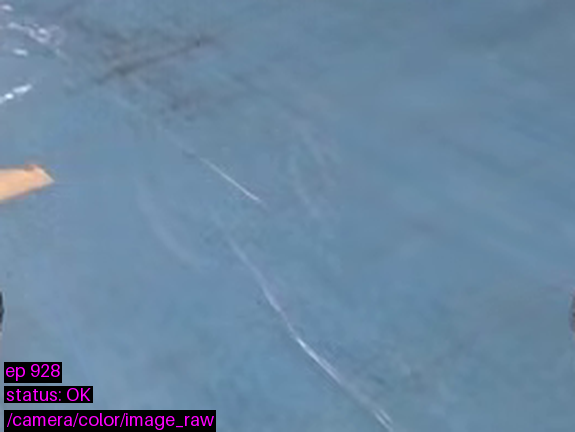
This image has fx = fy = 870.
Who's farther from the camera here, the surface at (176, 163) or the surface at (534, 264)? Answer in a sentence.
That would be the surface at (176, 163).
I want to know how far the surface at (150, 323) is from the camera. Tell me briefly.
About 21.8 centimeters from the camera.
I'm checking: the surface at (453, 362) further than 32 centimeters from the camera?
No.
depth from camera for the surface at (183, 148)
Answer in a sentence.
It's 29.2 centimeters away.
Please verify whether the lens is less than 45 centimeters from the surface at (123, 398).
Yes.
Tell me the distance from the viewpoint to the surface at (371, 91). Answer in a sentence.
The surface at (371, 91) sits about 31.7 centimeters away.
